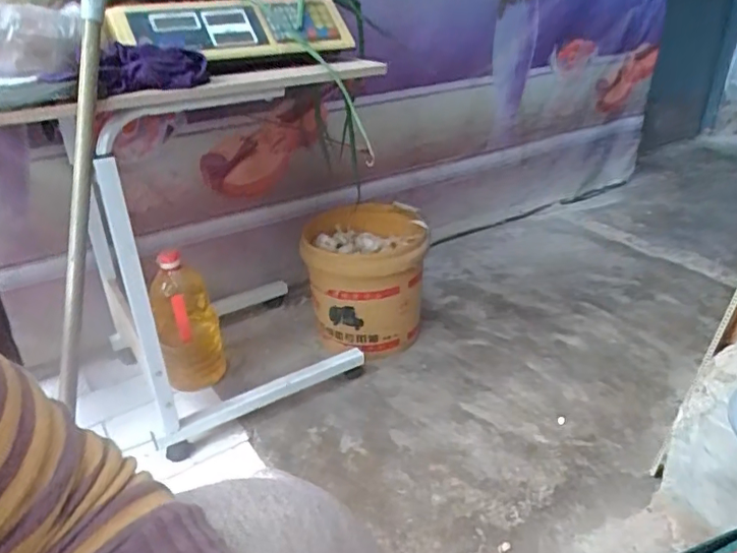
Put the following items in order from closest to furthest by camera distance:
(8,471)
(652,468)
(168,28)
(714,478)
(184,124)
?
1. (8,471)
2. (714,478)
3. (168,28)
4. (652,468)
5. (184,124)

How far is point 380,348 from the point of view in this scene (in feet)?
3.79

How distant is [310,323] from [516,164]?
73.5 cm

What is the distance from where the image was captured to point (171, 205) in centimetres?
115.3

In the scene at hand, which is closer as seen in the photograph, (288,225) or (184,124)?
(184,124)

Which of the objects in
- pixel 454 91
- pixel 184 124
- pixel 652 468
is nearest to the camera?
pixel 652 468

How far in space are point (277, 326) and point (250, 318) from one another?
6.2 cm

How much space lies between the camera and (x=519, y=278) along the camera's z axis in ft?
4.70

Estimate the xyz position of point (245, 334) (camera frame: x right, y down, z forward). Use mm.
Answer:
(-269, 128, 1271)

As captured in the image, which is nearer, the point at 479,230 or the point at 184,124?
the point at 184,124

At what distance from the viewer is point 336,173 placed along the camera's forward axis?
52.15 inches

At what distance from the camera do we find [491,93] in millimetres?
1359

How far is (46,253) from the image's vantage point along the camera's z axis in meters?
1.01

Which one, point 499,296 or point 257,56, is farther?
point 499,296

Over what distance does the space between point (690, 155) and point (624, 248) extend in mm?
493

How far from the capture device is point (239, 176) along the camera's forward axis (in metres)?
1.21

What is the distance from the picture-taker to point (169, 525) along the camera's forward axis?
0.26 metres

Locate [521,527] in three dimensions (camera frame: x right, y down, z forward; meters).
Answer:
(0.217, 0.355, 0.822)

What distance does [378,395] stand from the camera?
41.52 inches

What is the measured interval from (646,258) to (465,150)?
1.674ft

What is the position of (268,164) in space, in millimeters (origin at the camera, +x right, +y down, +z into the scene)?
(-214, -240, 1237)

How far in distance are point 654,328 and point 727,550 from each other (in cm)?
81.6

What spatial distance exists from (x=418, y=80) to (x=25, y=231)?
31.24 inches
